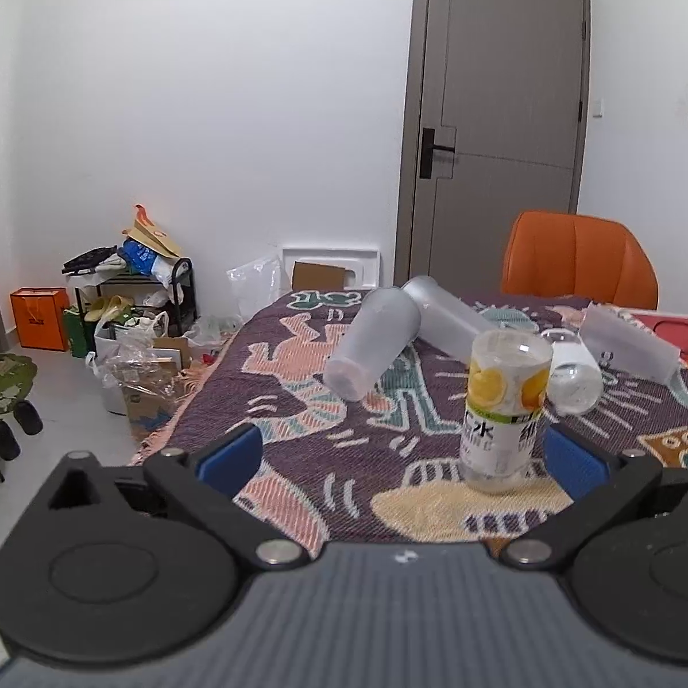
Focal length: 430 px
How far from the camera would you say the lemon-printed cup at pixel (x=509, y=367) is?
27.6 cm.
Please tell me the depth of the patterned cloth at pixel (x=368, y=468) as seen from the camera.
That's 34.4 cm.
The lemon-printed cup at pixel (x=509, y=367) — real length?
About 11.4 cm.
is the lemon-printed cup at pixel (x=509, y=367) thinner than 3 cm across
no
